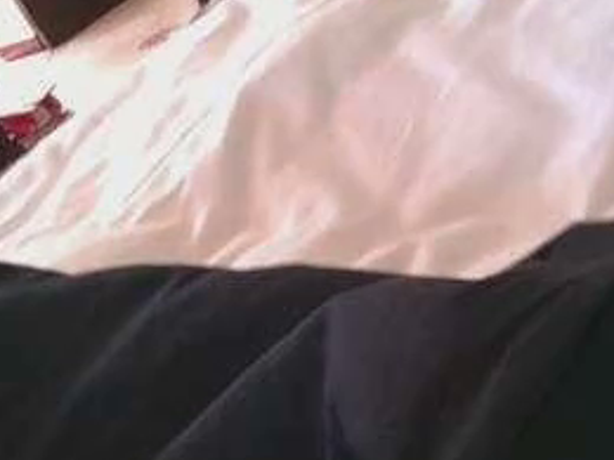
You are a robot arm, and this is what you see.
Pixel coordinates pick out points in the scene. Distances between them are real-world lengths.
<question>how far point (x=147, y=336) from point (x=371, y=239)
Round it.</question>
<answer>around 11 cm</answer>
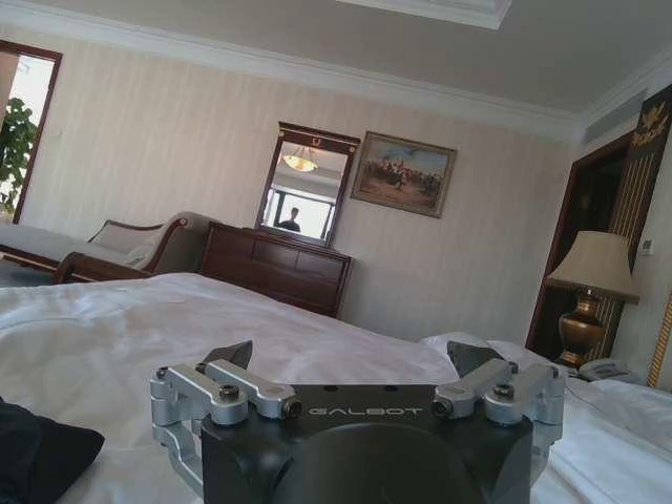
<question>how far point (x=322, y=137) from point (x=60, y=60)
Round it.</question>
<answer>around 278 cm</answer>
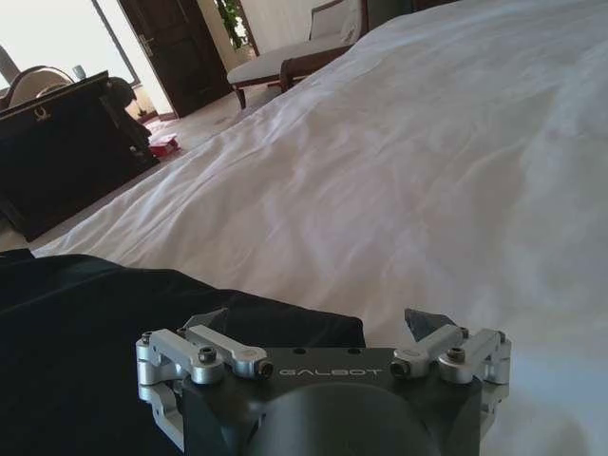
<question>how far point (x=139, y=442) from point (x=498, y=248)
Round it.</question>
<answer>around 28 cm</answer>
